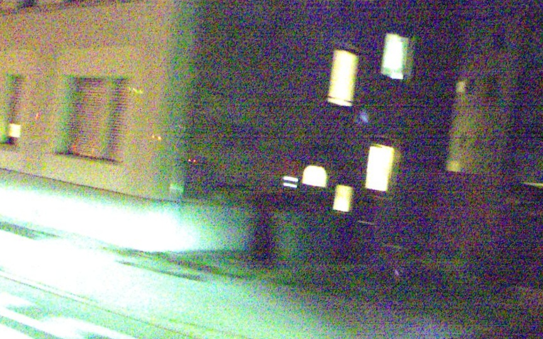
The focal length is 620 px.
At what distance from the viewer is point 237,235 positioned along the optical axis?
13.2 metres

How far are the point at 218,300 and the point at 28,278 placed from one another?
268 cm

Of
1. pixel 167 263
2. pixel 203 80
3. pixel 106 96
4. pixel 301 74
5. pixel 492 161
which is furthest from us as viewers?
pixel 492 161

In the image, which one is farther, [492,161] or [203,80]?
[492,161]

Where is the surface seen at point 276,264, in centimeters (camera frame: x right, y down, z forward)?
(12, 169, 1152)

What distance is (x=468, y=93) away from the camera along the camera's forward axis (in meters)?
37.6

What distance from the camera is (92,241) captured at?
12464 millimetres

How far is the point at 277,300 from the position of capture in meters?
8.18

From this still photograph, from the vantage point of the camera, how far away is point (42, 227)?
45.5 feet

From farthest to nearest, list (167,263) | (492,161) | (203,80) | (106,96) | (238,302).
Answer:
(492,161) → (106,96) → (203,80) → (167,263) → (238,302)

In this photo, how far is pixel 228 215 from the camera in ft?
42.7

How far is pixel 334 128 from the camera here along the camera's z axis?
15.3 meters

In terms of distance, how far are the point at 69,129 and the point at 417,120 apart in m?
9.34

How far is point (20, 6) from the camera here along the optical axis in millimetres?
16174

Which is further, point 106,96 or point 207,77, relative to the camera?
point 106,96

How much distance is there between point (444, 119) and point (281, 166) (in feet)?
24.2

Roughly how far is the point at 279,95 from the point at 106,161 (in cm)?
380

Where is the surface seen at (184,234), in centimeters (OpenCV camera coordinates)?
(-163, 121, 1227)

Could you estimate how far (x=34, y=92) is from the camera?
15.1m

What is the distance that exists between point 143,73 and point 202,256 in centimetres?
350

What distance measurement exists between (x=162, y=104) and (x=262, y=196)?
3.13 metres

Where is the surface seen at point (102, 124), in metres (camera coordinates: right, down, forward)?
(-3.37, -0.86, 13.46)

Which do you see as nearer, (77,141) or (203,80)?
(203,80)
